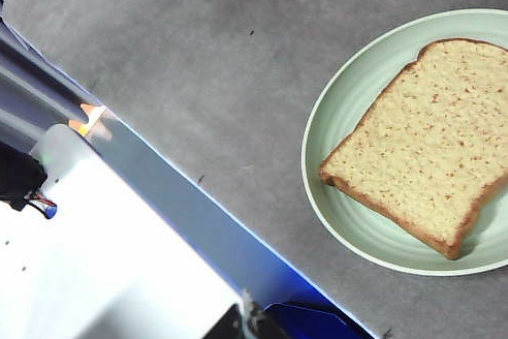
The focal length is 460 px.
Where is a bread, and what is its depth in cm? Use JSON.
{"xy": [454, 127], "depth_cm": 32.3}
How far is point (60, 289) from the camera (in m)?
0.484
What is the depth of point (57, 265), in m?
0.496
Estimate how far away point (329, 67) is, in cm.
41.1
